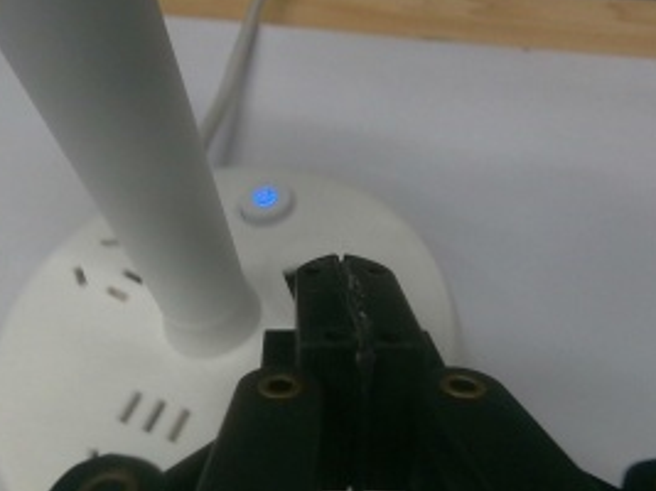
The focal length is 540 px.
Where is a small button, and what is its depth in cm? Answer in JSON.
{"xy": [264, 204], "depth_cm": 15.3}
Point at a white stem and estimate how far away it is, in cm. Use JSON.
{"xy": [79, 33], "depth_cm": 6.8}
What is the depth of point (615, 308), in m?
0.153
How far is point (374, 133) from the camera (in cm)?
21.7
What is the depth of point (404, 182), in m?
0.197
